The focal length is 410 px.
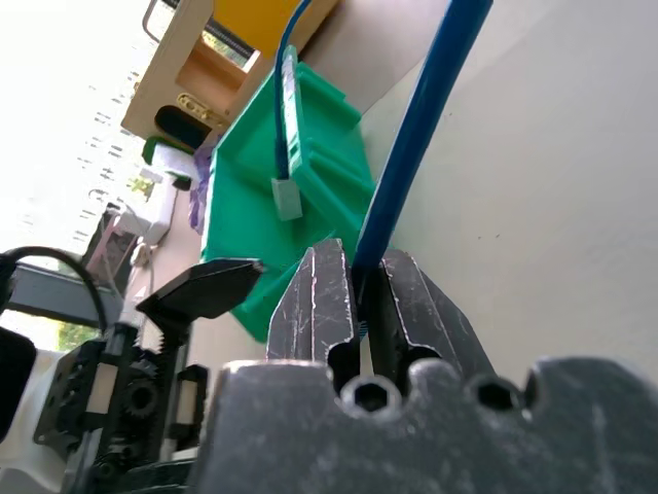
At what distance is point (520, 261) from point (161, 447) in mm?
172

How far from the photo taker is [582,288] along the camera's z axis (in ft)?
0.49

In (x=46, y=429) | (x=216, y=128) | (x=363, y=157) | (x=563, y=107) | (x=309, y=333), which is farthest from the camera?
(x=216, y=128)

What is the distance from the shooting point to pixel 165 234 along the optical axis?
67.1 centimetres

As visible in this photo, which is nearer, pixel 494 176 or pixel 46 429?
pixel 46 429

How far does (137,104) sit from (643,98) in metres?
0.50

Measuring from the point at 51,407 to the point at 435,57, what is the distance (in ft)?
0.58

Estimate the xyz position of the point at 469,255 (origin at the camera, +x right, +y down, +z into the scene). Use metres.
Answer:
(0.071, 0.005, 0.197)

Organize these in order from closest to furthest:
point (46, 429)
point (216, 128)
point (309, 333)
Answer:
point (309, 333) → point (46, 429) → point (216, 128)

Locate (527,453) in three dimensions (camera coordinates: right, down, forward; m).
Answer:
(0.020, 0.021, 0.040)

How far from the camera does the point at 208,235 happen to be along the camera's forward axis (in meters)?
0.29

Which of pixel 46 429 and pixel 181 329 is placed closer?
pixel 46 429

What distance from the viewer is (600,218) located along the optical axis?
0.15 meters

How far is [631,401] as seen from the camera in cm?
4.4

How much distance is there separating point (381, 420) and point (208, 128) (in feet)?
1.77

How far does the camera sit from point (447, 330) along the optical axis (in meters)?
0.07

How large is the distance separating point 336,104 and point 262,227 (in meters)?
0.11

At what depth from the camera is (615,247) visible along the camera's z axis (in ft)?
0.48

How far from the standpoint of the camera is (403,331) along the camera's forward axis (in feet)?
0.22

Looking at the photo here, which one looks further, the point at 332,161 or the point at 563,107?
the point at 332,161

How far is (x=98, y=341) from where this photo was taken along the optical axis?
16.7 cm

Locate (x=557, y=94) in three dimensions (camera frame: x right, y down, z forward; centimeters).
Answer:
(10.9, -7.0, 18.8)

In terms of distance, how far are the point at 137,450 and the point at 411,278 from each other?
146mm
